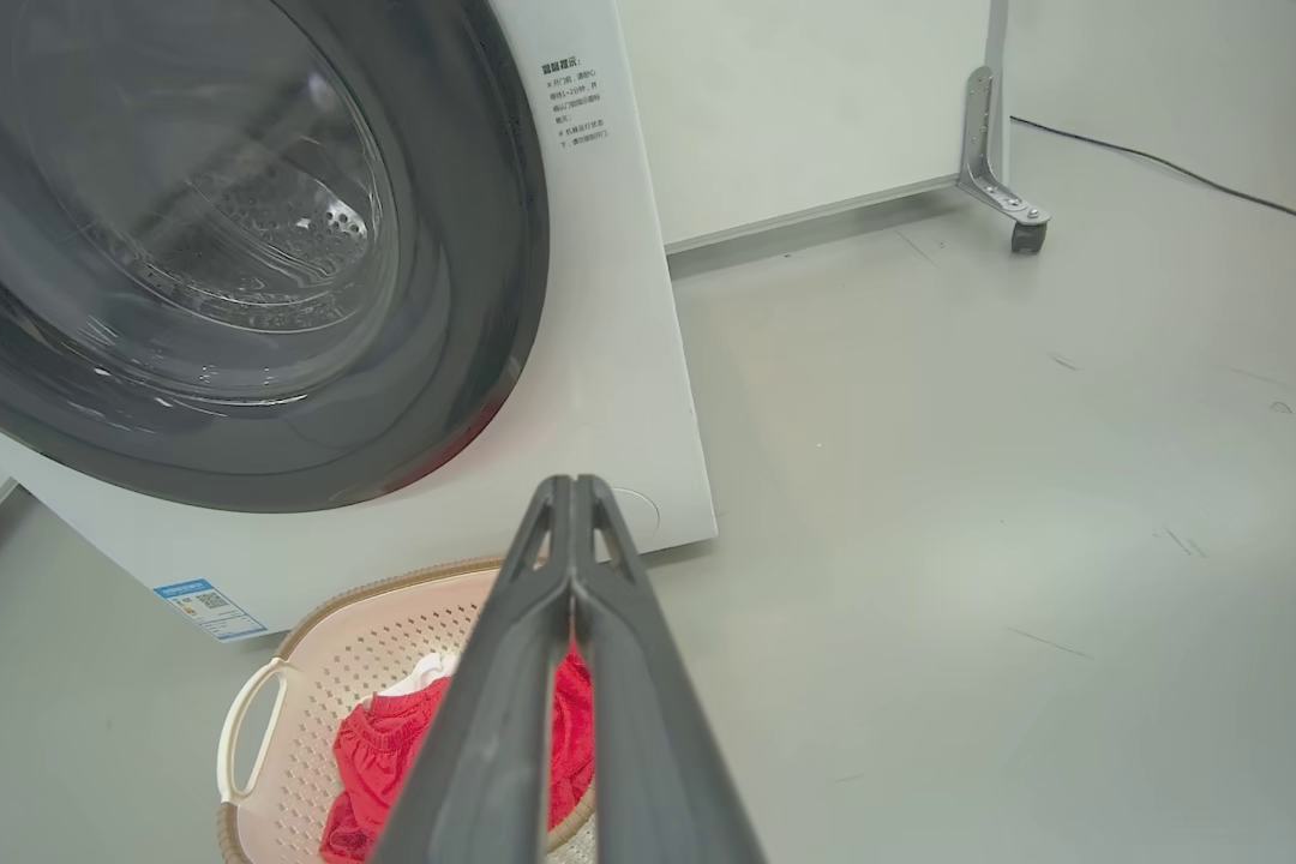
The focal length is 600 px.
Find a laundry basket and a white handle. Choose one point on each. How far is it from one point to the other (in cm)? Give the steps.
Laundry basket: pixel (358, 643), depth ≈ 53.5 cm
White handle: pixel (235, 793), depth ≈ 42.0 cm
Gap in the image plane ≈ 8.9 cm
Depth gap = 53.5 - 42.0 = 11.5 cm
Distance = sqrt(gap in the image plane^2 + depth gap^2) = sqrt(8.9^2 + 11.5^2) = 14.5 cm
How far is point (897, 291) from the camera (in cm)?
93.7
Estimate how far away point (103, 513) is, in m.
0.55
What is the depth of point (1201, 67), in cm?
116.8
